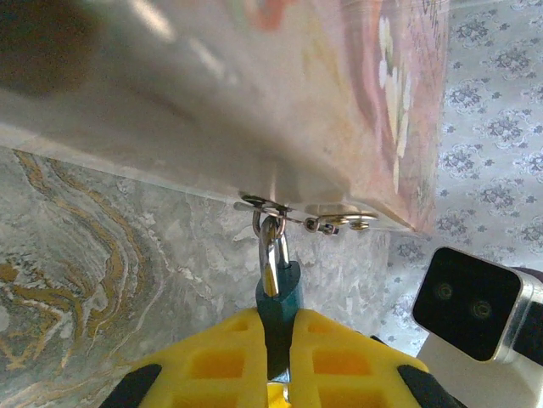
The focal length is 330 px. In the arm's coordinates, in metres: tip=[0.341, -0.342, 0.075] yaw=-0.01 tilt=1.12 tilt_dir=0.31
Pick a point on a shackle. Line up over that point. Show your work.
Shackle: pixel (270, 242)
Spot straight below the gripper: (135, 290)
Gap right in the image: about 0.001 m
Gap up in the image: about 0.025 m
Image right, in the arm's axes = (cos(yaw), sin(yaw)) = (cos(-0.01), sin(-0.01)) = (1.000, -0.010)
Image up, in the arm's axes = (-sin(yaw), cos(yaw)) = (0.010, 1.000)
Move = gap right * image right + gap up * image up = 0.001 * (1.000, -0.010) + 0.025 * (0.010, 1.000) = (0.001, 0.025) m
Target = tip + move = (0.341, -0.342) + (0.001, 0.025) = (0.342, -0.317) m
Length of the move = sqrt(0.001^2 + 0.025^2) = 0.025 m
Lined up before the move (within 0.02 m)? 0.025 >= 0.02, so no
